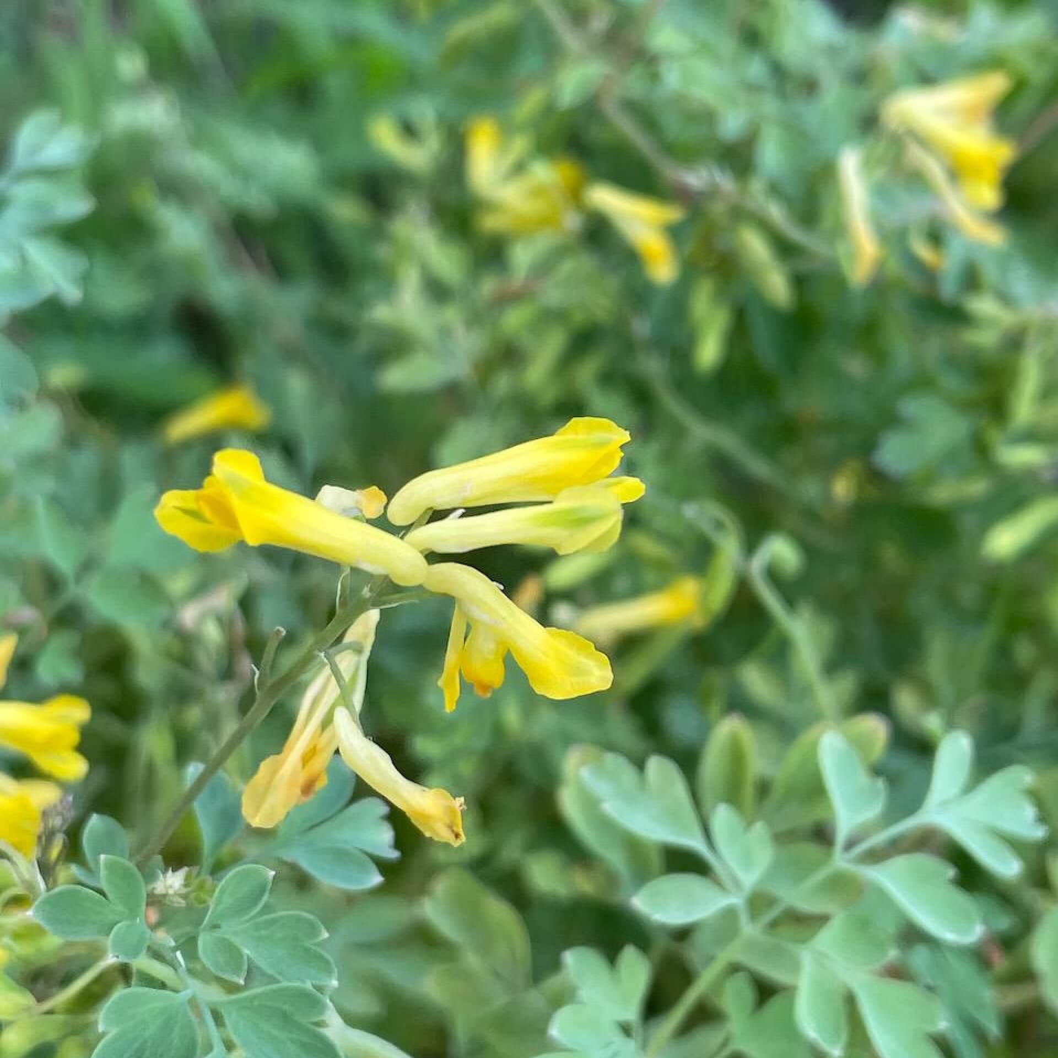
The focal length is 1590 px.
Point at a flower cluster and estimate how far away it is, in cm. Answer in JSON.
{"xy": [481, 608], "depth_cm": 9.5}
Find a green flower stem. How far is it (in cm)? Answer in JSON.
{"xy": [255, 717], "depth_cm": 9.6}
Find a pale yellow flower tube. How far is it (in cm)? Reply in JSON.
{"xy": [279, 521], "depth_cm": 9.3}
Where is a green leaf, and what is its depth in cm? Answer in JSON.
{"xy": [343, 846], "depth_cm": 10.8}
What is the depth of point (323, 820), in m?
0.110
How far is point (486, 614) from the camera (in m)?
0.095
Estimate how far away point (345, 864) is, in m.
0.107
